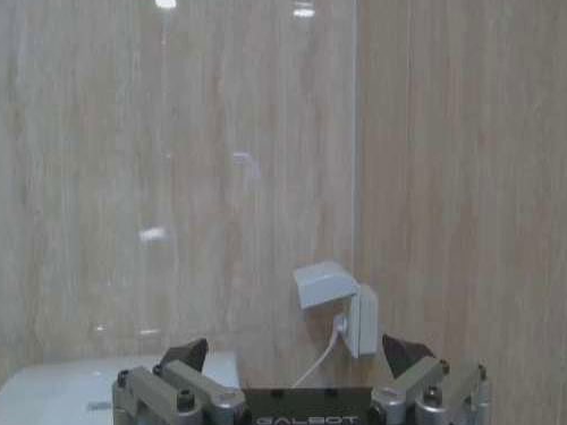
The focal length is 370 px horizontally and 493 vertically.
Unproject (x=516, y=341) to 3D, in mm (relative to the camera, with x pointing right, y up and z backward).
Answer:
(231, -96, -360)

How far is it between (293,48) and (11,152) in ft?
1.976

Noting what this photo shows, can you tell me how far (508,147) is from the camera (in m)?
0.380

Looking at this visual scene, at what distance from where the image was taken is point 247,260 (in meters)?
0.820

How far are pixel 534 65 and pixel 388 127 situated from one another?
1.033ft

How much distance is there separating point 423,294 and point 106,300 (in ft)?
2.092

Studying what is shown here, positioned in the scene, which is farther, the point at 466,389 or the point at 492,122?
the point at 492,122

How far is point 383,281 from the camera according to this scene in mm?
679

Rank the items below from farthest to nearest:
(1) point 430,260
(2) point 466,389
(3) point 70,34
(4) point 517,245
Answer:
1. (3) point 70,34
2. (1) point 430,260
3. (4) point 517,245
4. (2) point 466,389

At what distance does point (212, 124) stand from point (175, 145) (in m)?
0.086

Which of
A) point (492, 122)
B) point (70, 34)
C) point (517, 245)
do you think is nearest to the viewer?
point (517, 245)

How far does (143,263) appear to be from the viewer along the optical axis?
2.593ft

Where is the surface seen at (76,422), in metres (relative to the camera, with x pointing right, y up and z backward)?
(-0.304, -0.231, -0.526)

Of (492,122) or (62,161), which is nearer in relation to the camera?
(492,122)

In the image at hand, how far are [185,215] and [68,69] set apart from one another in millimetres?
319

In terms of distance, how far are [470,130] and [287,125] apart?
1.440 ft

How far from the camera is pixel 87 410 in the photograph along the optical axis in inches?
21.59

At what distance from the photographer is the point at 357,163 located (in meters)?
0.819

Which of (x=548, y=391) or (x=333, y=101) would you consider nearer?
(x=548, y=391)

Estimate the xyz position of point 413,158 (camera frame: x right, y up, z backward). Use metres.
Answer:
(0.200, 0.063, -0.573)

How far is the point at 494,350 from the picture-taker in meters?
0.390

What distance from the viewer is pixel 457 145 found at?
18.26 inches

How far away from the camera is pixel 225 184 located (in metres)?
0.807
